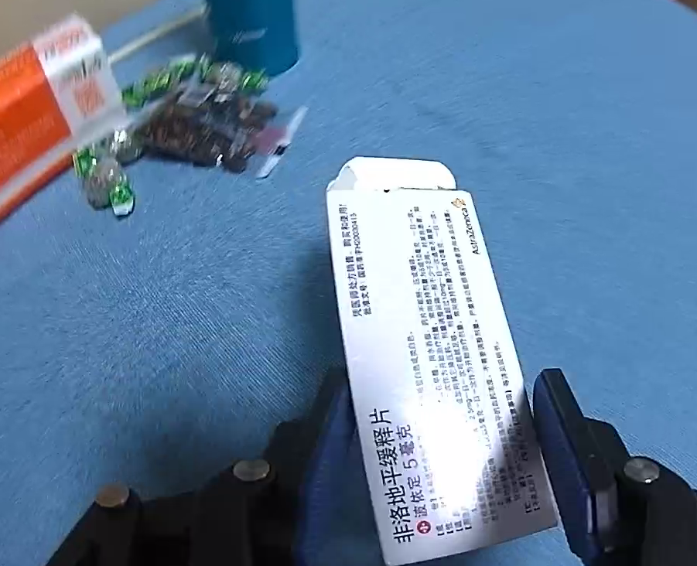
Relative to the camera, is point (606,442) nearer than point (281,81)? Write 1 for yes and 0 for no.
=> 1
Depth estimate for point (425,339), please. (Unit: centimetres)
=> 12.1 centimetres
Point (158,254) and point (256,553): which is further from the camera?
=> Point (158,254)
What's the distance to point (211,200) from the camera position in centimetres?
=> 24.5 centimetres
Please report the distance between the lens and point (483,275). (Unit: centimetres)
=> 13.0 centimetres
